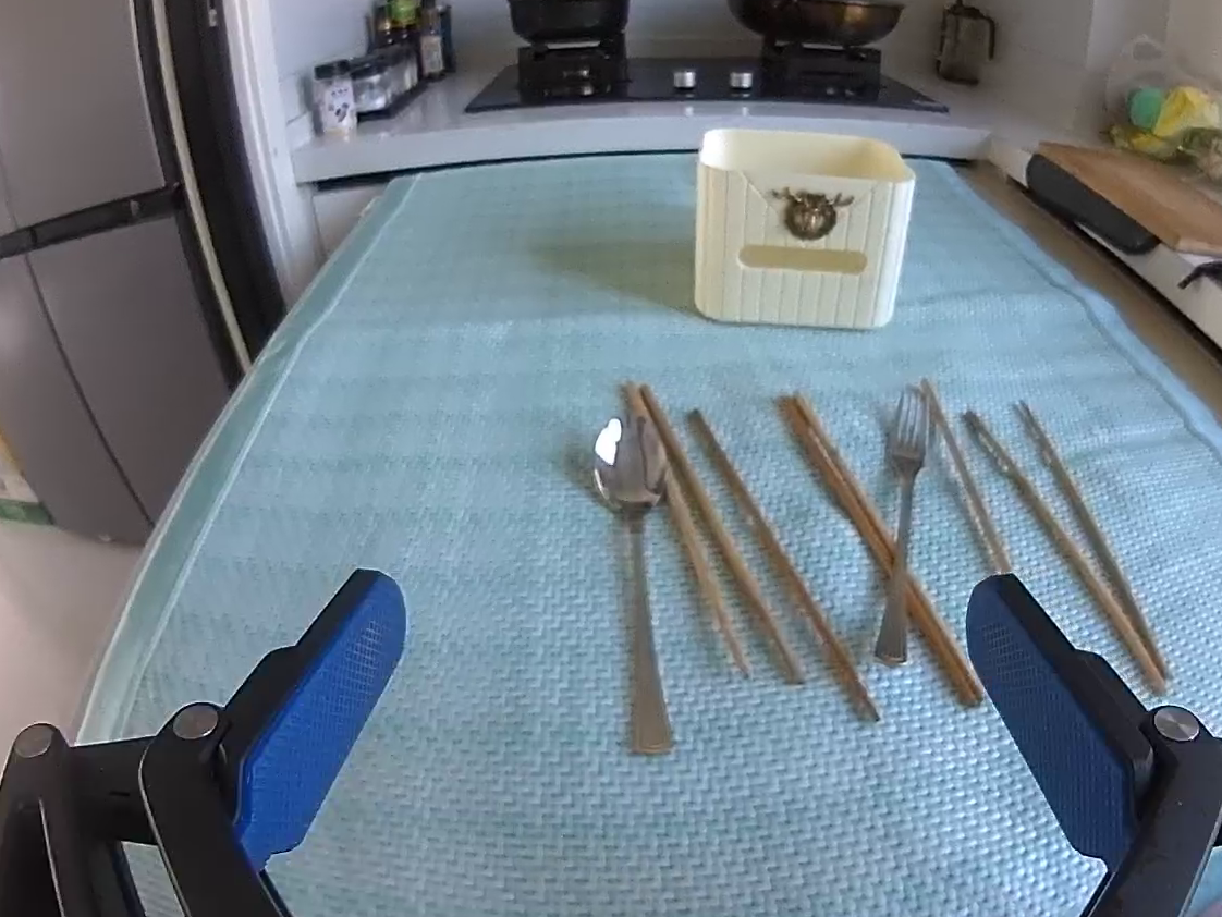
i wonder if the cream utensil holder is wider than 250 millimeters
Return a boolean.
false
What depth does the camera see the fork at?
405 millimeters
